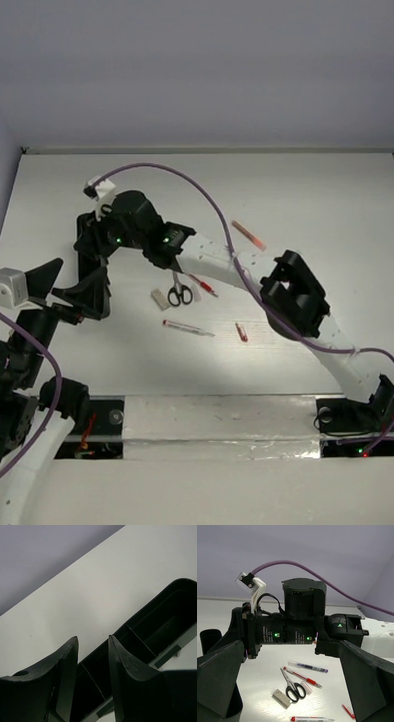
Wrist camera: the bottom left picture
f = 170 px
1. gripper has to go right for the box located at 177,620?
yes
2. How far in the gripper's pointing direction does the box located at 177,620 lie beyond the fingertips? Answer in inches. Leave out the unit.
3.3
